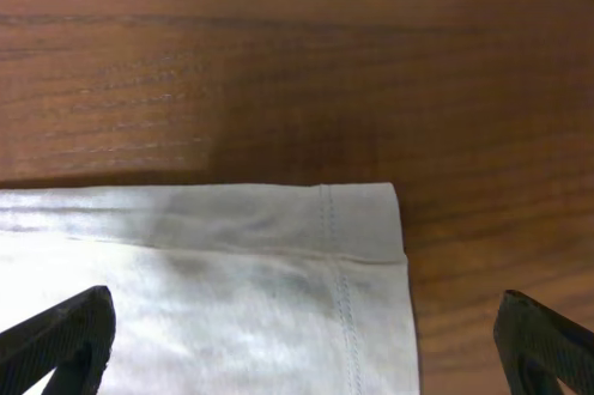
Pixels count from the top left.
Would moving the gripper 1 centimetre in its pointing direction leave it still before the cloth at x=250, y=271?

Yep

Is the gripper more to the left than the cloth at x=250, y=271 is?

Nope

